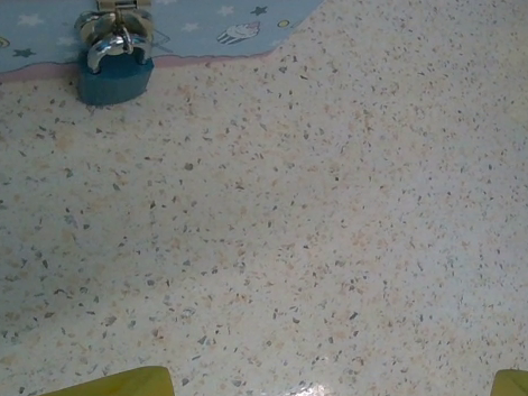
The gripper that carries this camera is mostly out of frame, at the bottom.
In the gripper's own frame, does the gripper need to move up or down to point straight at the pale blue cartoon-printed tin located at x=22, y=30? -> up
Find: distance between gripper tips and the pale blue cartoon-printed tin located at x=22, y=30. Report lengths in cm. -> 13.3 cm
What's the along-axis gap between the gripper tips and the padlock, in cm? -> 9.2 cm
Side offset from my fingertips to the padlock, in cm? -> 7.7 cm to the left
